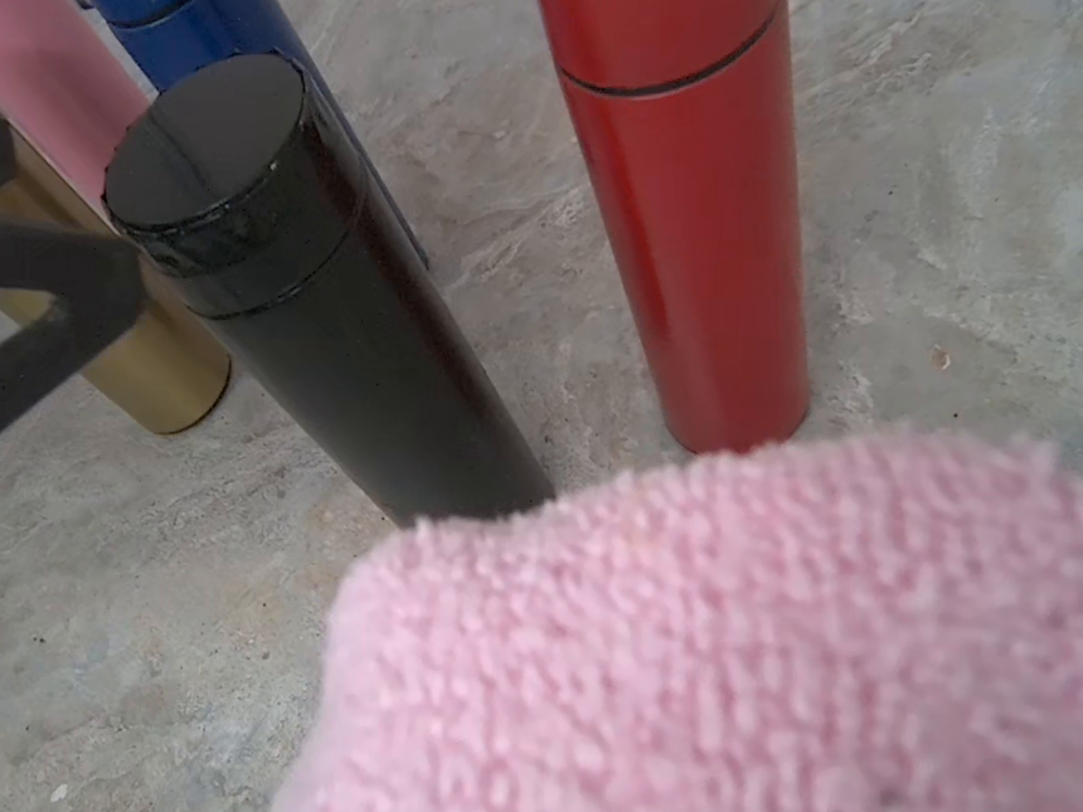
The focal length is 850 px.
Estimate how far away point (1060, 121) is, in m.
0.401
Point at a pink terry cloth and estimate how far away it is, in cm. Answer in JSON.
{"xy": [728, 776], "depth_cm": 5.2}
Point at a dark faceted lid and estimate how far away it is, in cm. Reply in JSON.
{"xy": [232, 184], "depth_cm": 20.9}
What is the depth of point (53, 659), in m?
0.453
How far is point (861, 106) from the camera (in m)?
0.444
